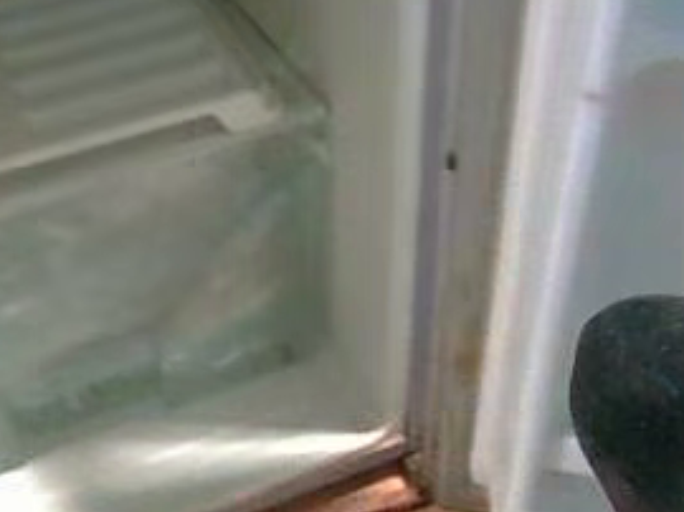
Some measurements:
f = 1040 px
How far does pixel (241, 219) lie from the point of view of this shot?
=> Close to 0.668 m.
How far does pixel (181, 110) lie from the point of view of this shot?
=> Close to 0.599 m.
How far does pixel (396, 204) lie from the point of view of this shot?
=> Close to 0.601 m.
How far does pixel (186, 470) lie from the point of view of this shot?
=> Close to 0.708 m.
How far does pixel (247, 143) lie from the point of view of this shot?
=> Close to 0.627 m.
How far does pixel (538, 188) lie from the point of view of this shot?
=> Close to 0.443 m.
